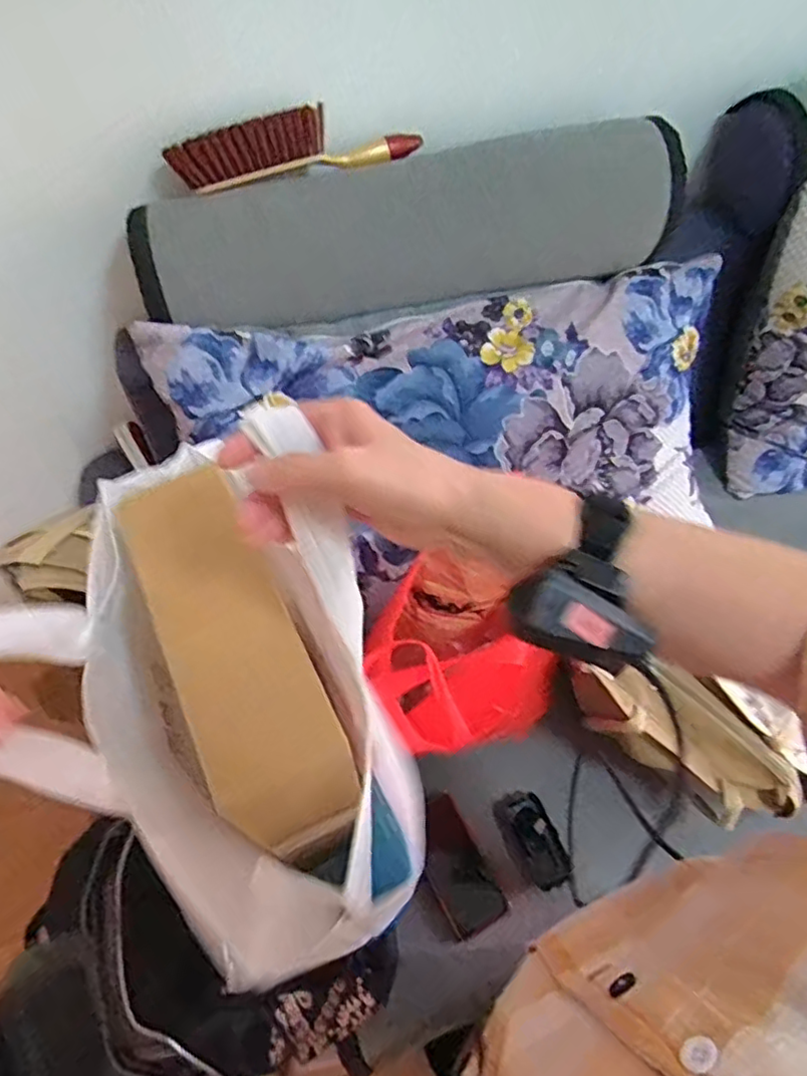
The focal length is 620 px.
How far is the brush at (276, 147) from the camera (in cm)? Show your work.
Opposite edges: (177, 176), (418, 135)
Actual size across the line of sight: about 30.8 cm
Size in pixels = sqrt((418 - 177)^2 + (176 - 135)^2) = 244 px
Distance = focal length * actual size / size in pixels = 620 * 30.8 / 244 = 78.3 cm
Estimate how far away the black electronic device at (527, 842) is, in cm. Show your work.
Opposite edges: (509, 794), (556, 889)
Actual size across the line of sight: about 13.9 cm
Size in pixels = sqrt((556 - 509)^2 + (889 - 794)^2) = 106 px
Distance = focal length * actual size / size in pixels = 620 * 13.9 / 106 = 81.3 cm
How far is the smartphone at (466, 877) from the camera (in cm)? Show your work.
Opposite edges: (428, 799), (496, 923)
Actual size across the line of sight: about 18.3 cm
Size in pixels = sqrt((496 - 428)^2 + (923 - 799)^2) = 141 px
Distance = focal length * actual size / size in pixels = 620 * 18.3 / 141 = 80.5 cm
